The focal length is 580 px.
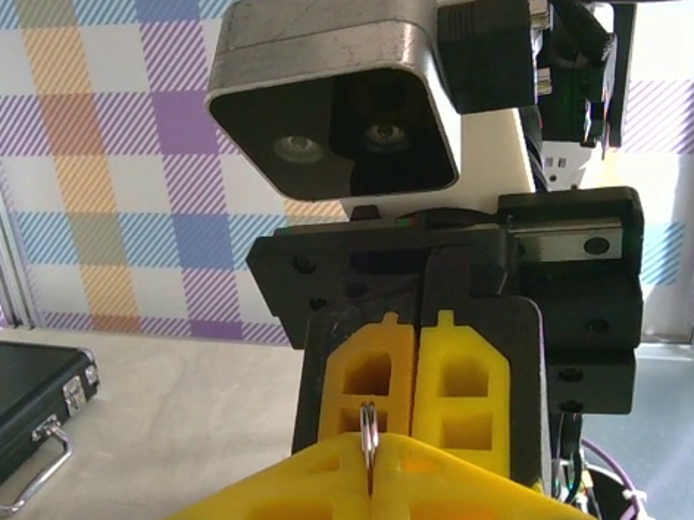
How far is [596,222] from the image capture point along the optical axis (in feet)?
0.466

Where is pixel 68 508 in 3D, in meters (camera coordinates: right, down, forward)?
(-0.262, 0.235, 0.551)

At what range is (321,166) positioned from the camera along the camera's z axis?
12.5cm

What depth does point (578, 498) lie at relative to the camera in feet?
1.715

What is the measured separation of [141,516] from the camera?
1.766ft

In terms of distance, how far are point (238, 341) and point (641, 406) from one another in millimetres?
578

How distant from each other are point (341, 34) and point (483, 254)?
0.062 meters

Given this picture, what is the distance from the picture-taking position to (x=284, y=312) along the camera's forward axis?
6.43 inches

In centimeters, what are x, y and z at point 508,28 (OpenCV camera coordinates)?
(2.7, -3.8, 9.4)

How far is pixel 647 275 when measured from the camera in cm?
74.1

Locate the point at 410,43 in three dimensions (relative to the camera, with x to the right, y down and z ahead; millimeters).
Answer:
(10, -35, 93)

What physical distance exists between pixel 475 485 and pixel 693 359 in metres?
0.772

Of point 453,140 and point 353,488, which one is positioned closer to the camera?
point 353,488

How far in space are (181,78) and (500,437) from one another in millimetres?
764

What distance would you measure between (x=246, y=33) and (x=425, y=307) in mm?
68

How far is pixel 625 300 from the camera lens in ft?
0.476

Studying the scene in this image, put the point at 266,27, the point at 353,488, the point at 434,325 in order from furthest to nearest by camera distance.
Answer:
the point at 434,325, the point at 266,27, the point at 353,488

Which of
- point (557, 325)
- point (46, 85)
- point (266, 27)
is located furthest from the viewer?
point (46, 85)

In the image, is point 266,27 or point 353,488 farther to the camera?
point 266,27

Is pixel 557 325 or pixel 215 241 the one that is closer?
pixel 557 325

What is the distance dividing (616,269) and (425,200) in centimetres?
5.5

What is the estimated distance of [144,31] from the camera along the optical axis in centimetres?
76.0

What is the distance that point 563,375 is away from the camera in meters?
0.163
